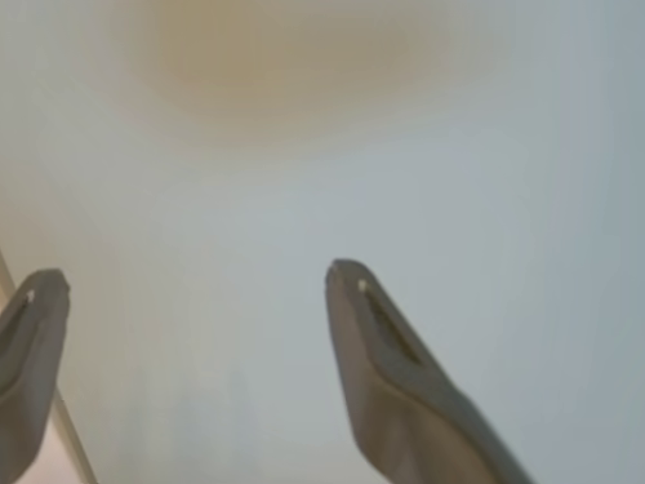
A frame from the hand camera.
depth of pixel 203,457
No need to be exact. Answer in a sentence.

Looking through the camera, pixel 203,457 is about 385 millimetres away.

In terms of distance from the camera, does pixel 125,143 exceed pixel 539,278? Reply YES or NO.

NO

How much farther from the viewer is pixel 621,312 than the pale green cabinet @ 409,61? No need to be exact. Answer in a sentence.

In this image, pixel 621,312 is behind the pale green cabinet @ 409,61 by roughly 112 millimetres.

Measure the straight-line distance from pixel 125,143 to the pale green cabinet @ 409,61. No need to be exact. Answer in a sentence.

Pixel 125,143 and the pale green cabinet @ 409,61 are 111 millimetres apart.

